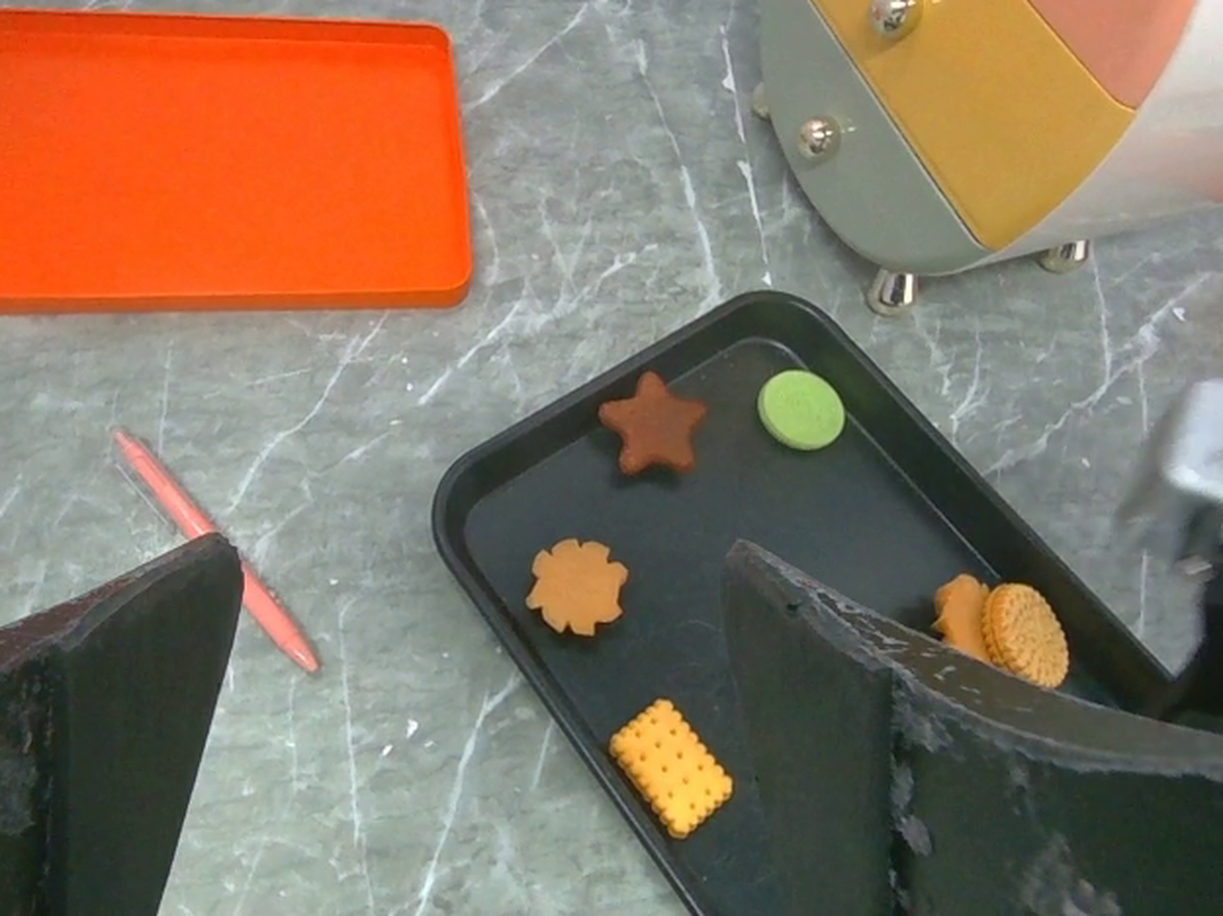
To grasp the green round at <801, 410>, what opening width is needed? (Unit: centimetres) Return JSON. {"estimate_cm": 4.4}
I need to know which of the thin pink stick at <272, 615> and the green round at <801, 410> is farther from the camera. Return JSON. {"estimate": "green round"}
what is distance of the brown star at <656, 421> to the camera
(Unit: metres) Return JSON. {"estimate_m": 0.407}
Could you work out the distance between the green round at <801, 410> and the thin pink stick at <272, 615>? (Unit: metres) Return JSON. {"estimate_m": 0.275}
